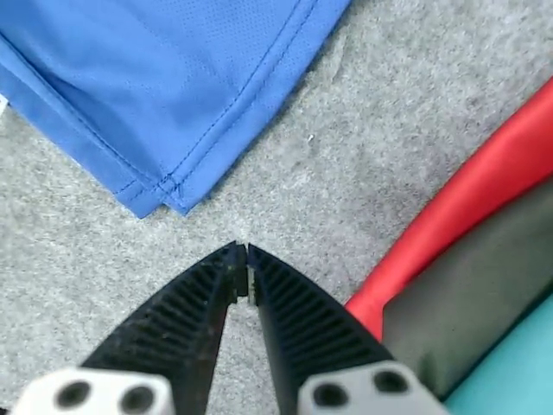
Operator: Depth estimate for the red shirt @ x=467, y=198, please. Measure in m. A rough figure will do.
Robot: I'd say 0.17 m.
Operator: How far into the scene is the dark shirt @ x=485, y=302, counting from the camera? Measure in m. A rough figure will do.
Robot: The camera is 0.15 m from the dark shirt @ x=485, y=302.
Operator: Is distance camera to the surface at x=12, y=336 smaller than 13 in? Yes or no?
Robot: Yes
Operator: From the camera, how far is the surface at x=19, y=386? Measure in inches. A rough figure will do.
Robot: The surface at x=19, y=386 sits about 9 in away.
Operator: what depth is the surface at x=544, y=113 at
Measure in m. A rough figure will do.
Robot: Its depth is about 0.15 m.
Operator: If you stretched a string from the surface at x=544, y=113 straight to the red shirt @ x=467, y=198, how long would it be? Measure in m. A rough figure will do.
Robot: Around 0.04 m.
